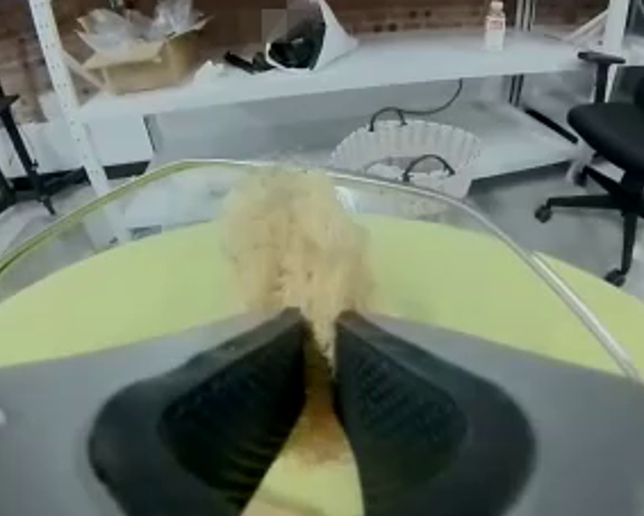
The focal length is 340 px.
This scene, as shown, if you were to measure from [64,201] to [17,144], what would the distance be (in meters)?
0.385

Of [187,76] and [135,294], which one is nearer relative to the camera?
[135,294]

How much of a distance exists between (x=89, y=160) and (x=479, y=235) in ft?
3.754

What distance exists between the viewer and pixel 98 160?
981 millimetres

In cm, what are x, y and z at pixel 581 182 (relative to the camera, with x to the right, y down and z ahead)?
(123.1, -27.0, 139.5)

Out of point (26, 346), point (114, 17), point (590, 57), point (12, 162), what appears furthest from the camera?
point (12, 162)

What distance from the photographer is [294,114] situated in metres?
1.555

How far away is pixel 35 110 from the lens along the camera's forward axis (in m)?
1.341

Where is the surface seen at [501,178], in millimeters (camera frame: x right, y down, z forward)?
(837, -326, 1467)

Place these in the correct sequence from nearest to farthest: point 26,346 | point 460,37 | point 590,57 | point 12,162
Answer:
point 26,346, point 590,57, point 460,37, point 12,162

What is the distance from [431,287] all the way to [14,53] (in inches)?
79.36

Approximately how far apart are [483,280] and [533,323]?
0.152ft

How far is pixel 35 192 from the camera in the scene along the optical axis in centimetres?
134.4

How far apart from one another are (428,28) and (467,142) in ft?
2.886

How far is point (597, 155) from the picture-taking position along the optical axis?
4.672 ft

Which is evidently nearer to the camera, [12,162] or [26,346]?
[26,346]

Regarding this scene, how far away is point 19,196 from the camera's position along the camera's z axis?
57.24 inches

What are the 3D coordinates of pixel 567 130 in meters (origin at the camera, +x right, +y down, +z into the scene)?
(1.245, -0.548, 1.428)

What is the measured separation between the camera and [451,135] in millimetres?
1024

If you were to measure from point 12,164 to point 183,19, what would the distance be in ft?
4.871

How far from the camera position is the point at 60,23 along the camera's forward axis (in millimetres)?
1057

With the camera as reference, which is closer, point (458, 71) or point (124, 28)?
point (124, 28)

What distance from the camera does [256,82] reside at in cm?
88.4
